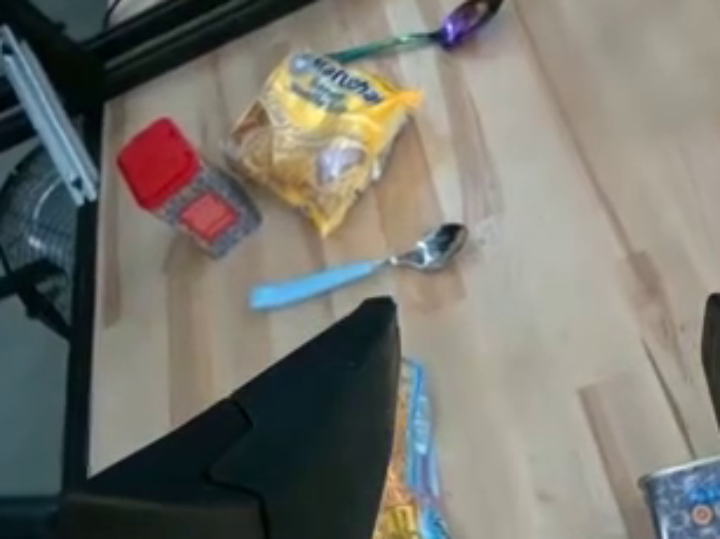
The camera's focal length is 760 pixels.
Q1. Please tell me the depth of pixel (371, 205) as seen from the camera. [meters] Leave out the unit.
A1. 0.531

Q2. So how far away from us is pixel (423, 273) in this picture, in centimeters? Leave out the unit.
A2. 48.8

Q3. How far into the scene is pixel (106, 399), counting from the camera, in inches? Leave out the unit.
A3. 22.0

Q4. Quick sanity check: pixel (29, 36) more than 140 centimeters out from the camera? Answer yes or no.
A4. no

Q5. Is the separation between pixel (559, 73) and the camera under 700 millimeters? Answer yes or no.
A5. yes

